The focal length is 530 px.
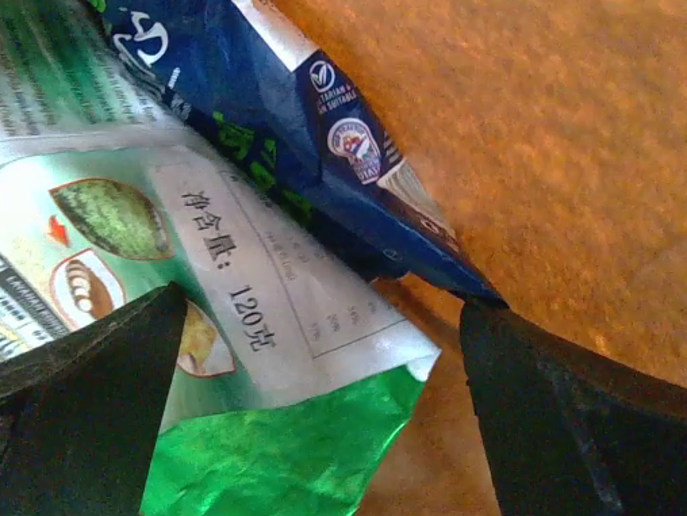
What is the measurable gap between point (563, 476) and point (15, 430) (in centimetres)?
8.3

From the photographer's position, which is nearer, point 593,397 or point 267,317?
point 593,397

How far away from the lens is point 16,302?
0.147 meters

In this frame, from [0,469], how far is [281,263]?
9.2 centimetres

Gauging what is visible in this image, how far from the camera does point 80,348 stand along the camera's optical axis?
0.096 metres

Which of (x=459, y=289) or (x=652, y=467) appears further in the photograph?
(x=459, y=289)

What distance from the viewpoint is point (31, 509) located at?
7.6cm

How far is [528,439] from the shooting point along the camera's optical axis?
103 mm

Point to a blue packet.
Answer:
(240,57)

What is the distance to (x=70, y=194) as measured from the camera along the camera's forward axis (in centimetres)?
14.4

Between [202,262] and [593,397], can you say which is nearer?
[593,397]

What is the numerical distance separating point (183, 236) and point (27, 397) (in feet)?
0.248

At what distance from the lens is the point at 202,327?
0.487ft

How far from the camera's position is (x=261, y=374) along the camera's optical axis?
146 mm

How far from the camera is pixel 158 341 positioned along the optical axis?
131 millimetres

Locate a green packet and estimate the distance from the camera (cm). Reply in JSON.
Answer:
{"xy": [104, 220], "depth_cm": 14.6}

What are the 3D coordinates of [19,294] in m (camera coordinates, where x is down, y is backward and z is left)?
(0.010, -0.147, 0.092)

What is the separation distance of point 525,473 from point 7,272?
141mm

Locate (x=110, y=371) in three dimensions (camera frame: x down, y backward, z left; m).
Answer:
(0.022, -0.102, 0.045)
